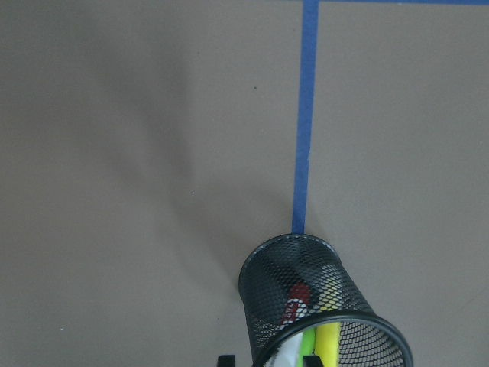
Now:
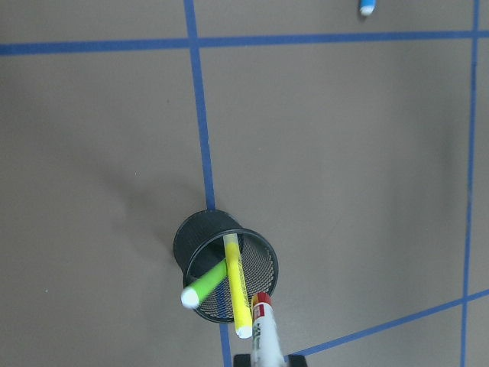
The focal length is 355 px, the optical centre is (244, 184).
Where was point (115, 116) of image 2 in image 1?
[171, 105]
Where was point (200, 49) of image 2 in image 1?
[321, 3]
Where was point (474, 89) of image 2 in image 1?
out of view
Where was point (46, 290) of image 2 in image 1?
[61, 330]
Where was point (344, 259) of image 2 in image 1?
[477, 340]
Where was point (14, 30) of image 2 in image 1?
out of view
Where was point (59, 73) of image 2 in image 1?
[91, 27]
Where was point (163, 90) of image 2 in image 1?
[251, 68]
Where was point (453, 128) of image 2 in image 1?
out of view
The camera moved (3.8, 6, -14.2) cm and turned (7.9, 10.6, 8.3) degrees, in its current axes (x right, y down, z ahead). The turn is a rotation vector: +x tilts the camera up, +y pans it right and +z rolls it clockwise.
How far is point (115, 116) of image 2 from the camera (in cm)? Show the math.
In image 1: (171, 105)
Lens distortion: small
Corrected for the turn = (171, 105) rotated by (-7.9, -10.6, -8.3) degrees = (94, 169)
Shift in y = 169 - 116 = 53 px
Pixels from centre = 169 - 184 = -15 px
Depth = (focal length × move down - pixels from centre × move ahead) / shift = (355 × 6 - (-15) × (-14.2)) / 53 = (2130 - 213) / 53 = 1917 / 53 = 36.2 cm
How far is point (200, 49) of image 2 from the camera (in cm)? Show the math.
In image 1: (321, 3)
Lens distortion: small
Corrected for the turn = (321, 3) rotated by (-7.9, -10.6, -8.3) degrees = (230, 59)
Shift in x = 230 - 200 = 30 px
Pixels from centre = 230 - 244 = -14 px
Depth = (focal length × move right - pixels from centre × move ahead) / shift = (355 × 3.8 - (-14) × (-14.2)) / 30 = (1349 - 198.8) / 30 = 1150.2 / 30 = 38.3 cm
